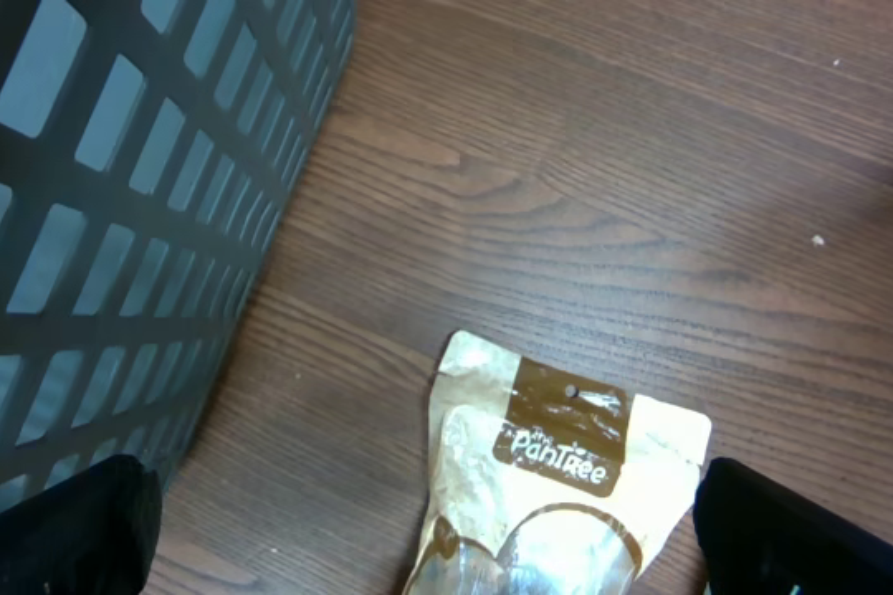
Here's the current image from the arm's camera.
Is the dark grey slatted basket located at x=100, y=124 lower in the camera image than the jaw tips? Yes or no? No.
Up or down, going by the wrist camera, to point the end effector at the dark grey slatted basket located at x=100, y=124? up
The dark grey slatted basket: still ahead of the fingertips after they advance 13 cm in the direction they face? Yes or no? No.
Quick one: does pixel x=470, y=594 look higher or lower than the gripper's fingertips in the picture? Lower.
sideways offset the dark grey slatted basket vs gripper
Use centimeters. 7.1 left
